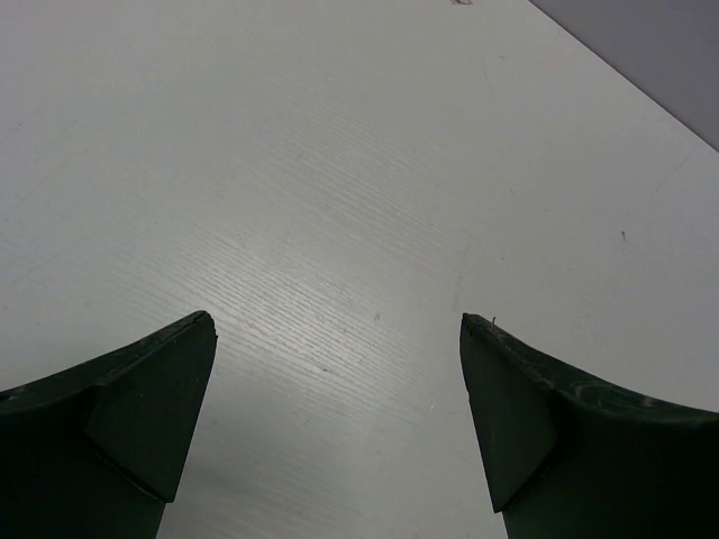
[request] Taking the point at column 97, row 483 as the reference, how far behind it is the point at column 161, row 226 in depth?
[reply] 192 mm
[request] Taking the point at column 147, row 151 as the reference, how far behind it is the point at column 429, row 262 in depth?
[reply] 50 mm
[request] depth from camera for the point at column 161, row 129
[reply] 285 mm
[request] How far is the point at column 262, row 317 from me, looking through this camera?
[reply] 282 mm
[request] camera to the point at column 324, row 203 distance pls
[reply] 311 mm
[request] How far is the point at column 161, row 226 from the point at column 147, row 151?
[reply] 51 mm
